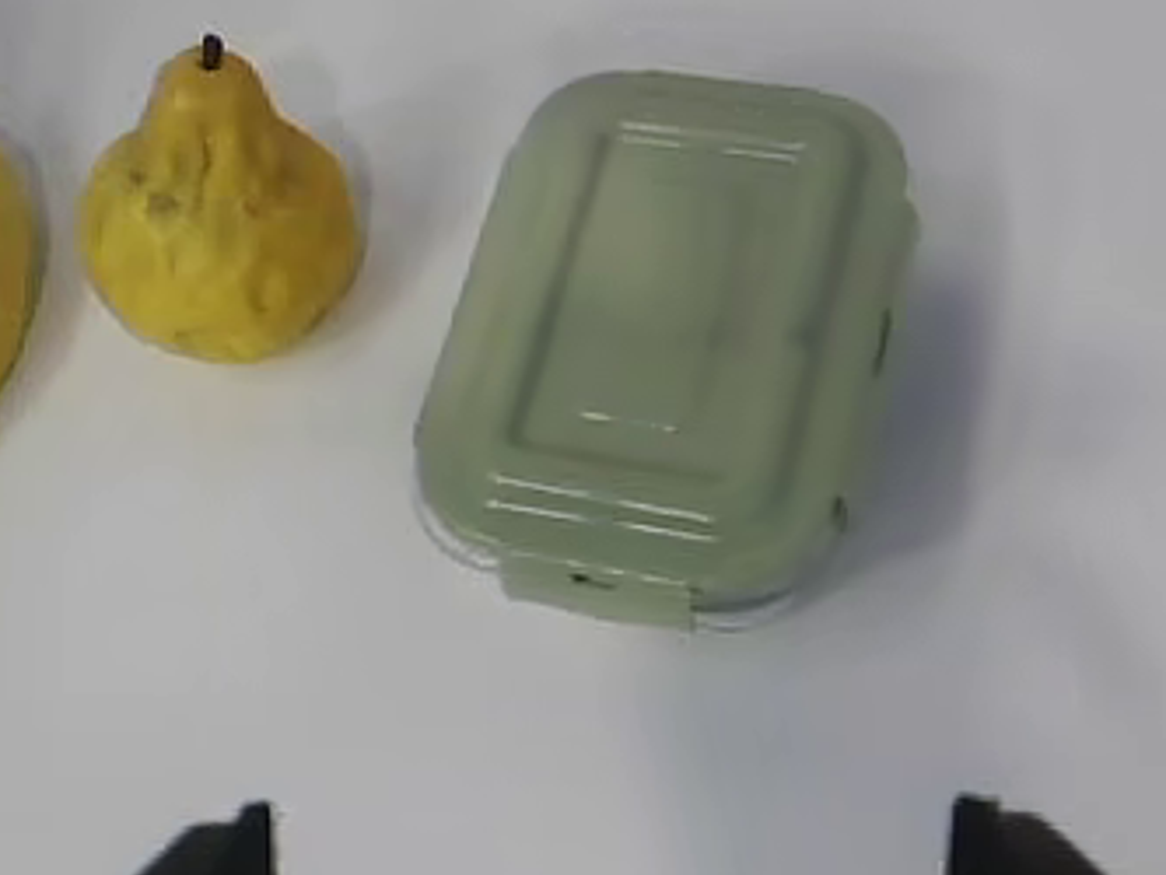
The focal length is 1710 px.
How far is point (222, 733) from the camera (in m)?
0.44
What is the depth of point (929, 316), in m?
0.47
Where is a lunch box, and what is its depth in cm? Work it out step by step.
Position in the image: (667, 337)
Opposite edges: (464, 286), (885, 406)
Size in pixels = √((885 - 464)² + (406 - 286)²) = 438 px
True size ≈ 10.7 cm
Depth = focal length · true size / size in pixels = 1710 · 10.7 / 438 = 41.8 cm
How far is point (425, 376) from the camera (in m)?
0.48
